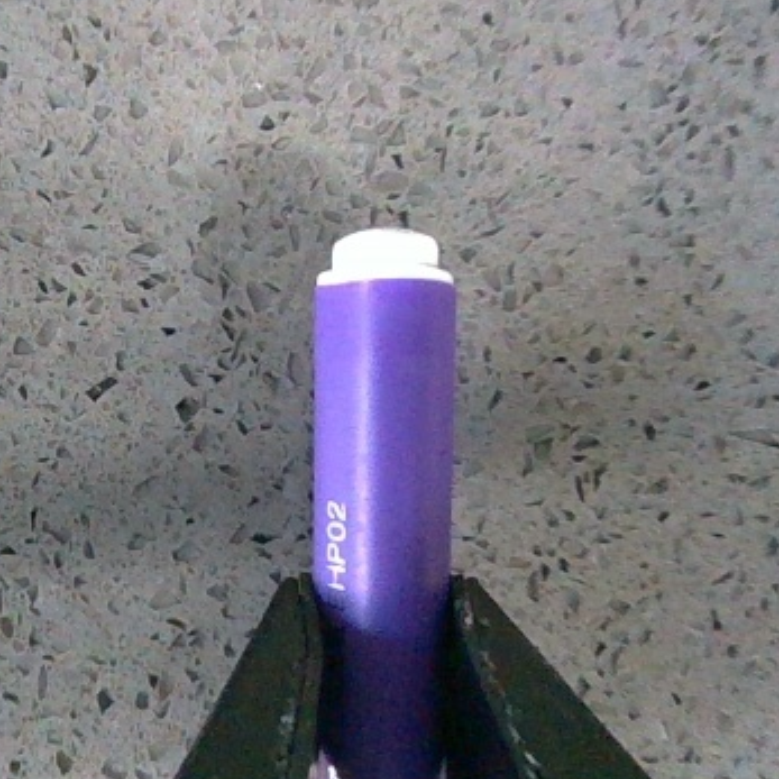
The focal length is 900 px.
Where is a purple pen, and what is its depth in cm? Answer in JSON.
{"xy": [382, 295], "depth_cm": 9.0}
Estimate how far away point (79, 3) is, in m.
0.115
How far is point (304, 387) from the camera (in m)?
0.115
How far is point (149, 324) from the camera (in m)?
0.114
